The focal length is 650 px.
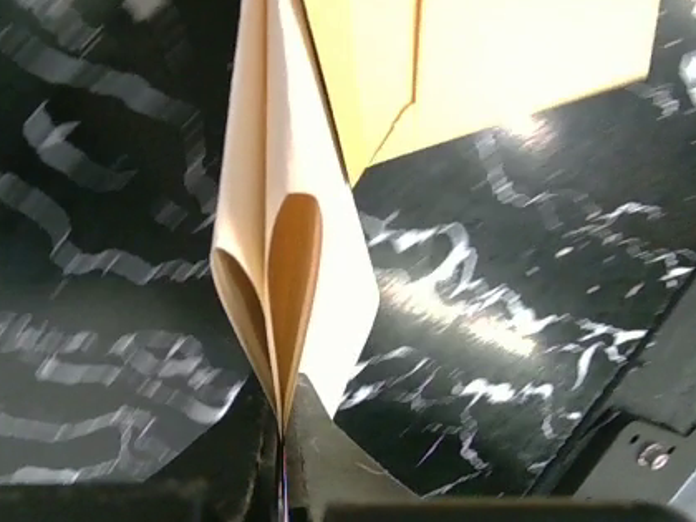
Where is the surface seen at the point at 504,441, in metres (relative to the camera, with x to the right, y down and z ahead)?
(0.070, 0.081, 0.291)

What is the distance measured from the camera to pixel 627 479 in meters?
0.35

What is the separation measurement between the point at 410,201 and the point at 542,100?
0.05m

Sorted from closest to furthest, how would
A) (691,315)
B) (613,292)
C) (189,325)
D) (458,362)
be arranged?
(189,325) → (458,362) → (613,292) → (691,315)

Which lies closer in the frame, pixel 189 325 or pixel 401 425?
pixel 189 325

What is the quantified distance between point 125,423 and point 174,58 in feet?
0.36

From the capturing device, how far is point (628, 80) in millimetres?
220

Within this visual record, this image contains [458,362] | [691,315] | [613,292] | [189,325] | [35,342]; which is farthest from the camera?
[691,315]

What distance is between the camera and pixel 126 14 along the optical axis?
148 mm

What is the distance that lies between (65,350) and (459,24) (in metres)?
0.14

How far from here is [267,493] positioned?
86mm

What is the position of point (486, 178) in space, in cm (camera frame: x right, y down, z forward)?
(4.5, -2.7, 22.1)

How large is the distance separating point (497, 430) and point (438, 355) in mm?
63

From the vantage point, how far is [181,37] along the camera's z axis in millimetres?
156

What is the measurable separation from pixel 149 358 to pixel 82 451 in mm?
37

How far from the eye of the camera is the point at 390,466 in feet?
0.86

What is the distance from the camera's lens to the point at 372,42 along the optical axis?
173 millimetres

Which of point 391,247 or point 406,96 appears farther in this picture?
point 391,247

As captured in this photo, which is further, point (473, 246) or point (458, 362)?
point (458, 362)

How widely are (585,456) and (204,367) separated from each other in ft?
0.72

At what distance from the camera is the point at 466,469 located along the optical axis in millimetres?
288

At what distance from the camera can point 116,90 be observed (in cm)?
15.4

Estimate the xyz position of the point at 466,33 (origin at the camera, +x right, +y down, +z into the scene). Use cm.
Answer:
(3.2, -6.2, 18.6)
